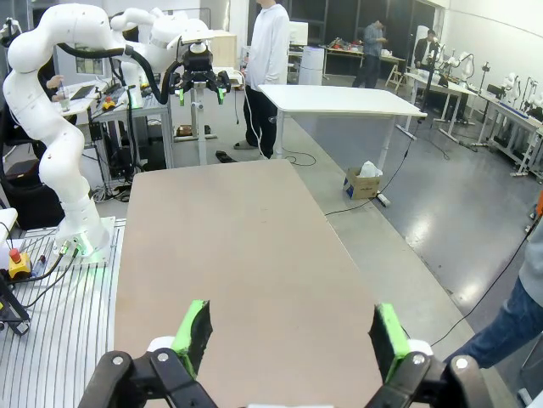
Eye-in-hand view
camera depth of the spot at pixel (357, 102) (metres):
1.9
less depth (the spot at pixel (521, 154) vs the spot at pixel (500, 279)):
spot at pixel (500, 279)
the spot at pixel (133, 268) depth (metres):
0.8
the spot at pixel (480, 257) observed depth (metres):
1.8
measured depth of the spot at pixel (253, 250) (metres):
0.8
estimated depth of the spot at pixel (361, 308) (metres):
0.6
